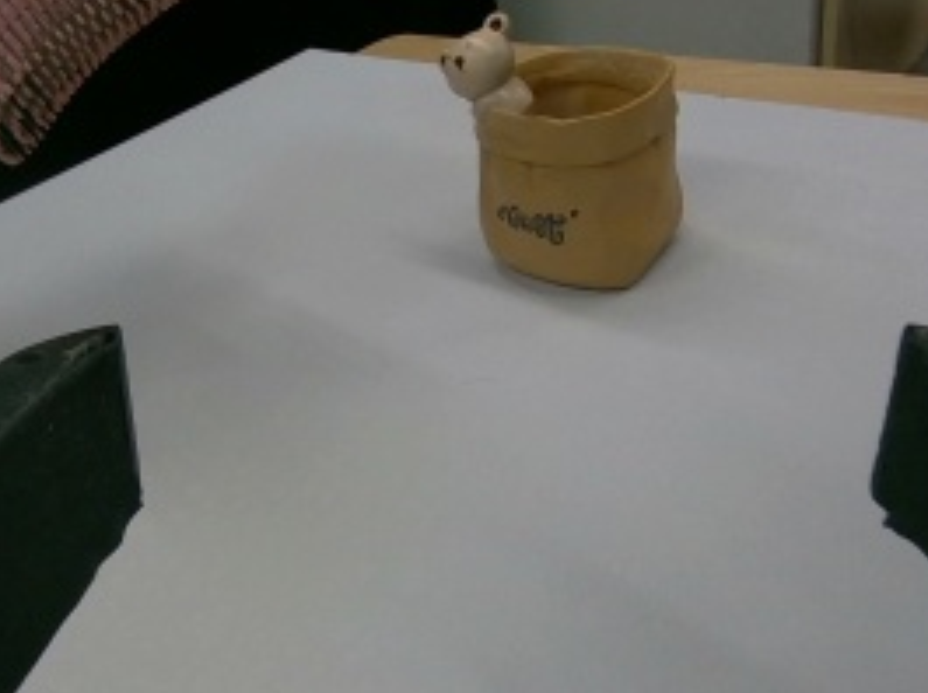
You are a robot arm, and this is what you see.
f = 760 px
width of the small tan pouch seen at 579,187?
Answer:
7 centimetres
